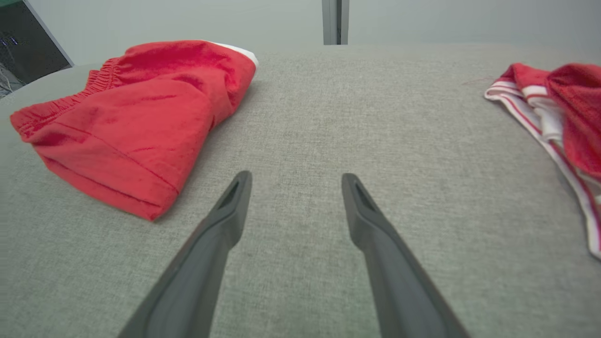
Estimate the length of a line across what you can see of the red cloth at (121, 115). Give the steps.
Physical size ≈ 14.1 cm
Opposite edges: (74, 186), (171, 41)
Apparent size = √((171 − 74)² + (186 − 41)²) = 174 px
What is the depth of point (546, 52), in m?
0.259
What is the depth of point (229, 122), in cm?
20.3
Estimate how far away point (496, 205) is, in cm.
12.3
